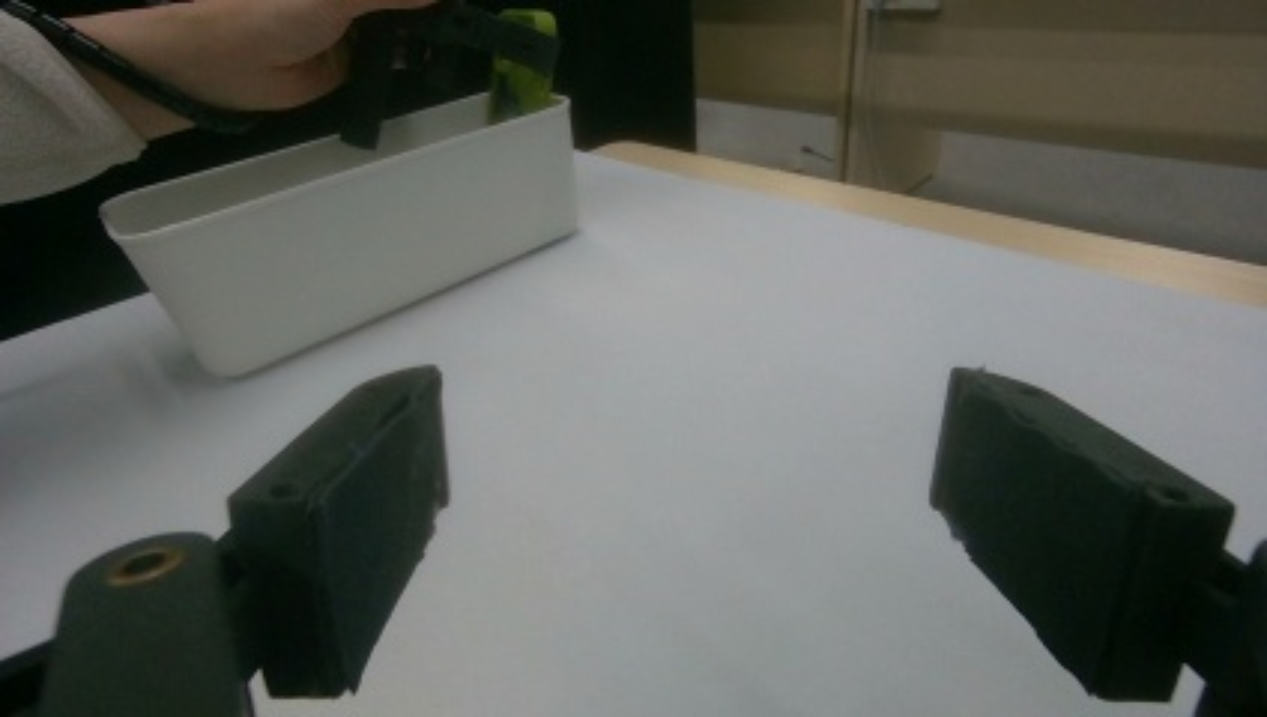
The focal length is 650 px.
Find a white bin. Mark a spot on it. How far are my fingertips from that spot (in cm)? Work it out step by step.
Where the fingertips would meet: at (683, 396), depth ≈ 11.2 cm
White bin: at (360, 237), depth ≈ 37.8 cm
Forward = object depth − fingertip depth = 37.8 − 11.2 = 26.6 cm
Right of the fingertips ≈ -16.7 cm
Down from the fingertips ≈ -7.7 cm
Distance = √(forward² + right² + down²) = √(26.6² + (-16.7)² + (-7.7)²) = 32.3 cm
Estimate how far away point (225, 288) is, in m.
0.343
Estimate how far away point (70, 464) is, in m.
0.323
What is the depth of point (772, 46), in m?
1.829
